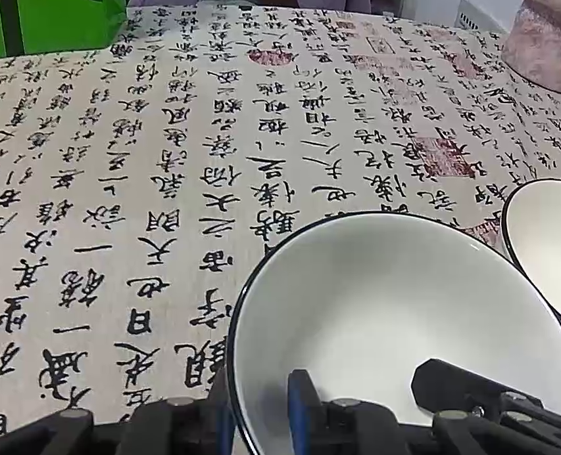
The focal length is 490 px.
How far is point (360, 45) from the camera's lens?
50.8cm

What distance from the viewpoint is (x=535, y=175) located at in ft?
1.168

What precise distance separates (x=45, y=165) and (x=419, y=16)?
1784mm

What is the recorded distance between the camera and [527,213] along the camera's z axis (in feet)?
0.779

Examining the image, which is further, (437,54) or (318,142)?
(437,54)

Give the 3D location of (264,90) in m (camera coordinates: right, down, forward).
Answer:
(-0.013, -0.117, 0.407)

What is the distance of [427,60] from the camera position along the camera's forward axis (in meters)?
0.498

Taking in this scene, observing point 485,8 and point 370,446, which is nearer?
point 370,446

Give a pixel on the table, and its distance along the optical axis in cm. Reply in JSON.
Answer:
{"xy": [71, 217], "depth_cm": 27.7}

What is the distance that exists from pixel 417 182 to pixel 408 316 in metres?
0.172

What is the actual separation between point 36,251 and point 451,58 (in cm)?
46.2

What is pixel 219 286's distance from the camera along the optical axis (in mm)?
249

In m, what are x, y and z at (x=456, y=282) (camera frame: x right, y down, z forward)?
(0.065, 0.020, 0.173)

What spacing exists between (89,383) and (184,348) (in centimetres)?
4.7

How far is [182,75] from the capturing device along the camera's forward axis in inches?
16.46

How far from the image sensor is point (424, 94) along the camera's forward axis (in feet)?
1.423

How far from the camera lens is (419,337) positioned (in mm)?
177

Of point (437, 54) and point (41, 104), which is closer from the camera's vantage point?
point (41, 104)
